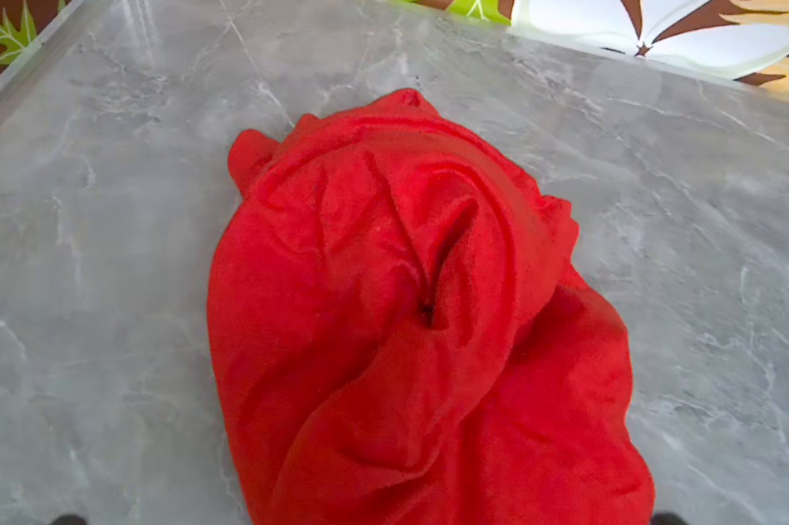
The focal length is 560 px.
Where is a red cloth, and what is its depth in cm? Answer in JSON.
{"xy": [420, 351], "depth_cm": 20.1}
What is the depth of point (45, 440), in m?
0.25
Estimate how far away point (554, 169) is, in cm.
37.6
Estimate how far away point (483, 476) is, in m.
0.23
